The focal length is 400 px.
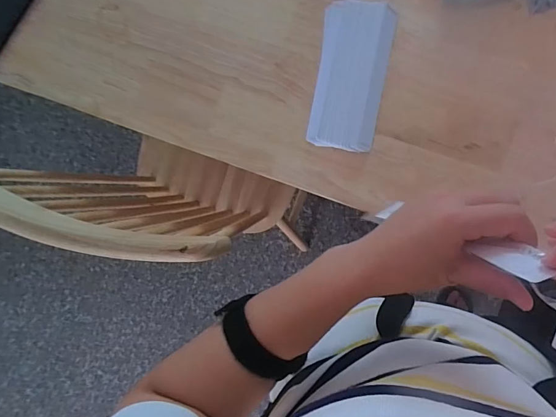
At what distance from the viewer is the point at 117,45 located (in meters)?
0.656

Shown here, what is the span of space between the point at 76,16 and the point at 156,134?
22.2 centimetres

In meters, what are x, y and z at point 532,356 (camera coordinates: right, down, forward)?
(0.265, 0.154, 0.376)

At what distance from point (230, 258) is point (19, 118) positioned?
862 millimetres

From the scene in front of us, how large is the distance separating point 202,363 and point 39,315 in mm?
1463

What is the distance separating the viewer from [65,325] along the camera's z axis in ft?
4.832

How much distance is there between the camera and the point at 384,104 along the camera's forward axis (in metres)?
0.567

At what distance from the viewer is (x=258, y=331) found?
0.989 ft

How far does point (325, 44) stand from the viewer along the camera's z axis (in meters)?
0.578

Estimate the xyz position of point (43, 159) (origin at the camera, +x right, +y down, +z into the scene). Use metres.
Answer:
(-0.797, -0.164, 1.483)

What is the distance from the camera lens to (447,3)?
0.563 metres

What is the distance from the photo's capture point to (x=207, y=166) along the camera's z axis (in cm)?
94.8

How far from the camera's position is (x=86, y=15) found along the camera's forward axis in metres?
0.662

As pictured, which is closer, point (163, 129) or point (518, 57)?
point (518, 57)

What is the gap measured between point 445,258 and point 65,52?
0.648 m

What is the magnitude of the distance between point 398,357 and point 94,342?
136.4 cm

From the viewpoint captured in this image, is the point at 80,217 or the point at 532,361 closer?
the point at 532,361

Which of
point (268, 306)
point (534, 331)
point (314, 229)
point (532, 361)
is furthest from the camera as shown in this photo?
point (314, 229)

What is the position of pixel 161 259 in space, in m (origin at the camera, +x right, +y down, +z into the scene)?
(-0.134, 0.061, 0.479)

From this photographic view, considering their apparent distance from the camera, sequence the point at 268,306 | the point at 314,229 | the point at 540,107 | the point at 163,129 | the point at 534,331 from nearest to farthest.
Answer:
the point at 268,306 → the point at 540,107 → the point at 163,129 → the point at 534,331 → the point at 314,229

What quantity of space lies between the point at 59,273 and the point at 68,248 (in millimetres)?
1124

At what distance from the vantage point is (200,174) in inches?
37.47
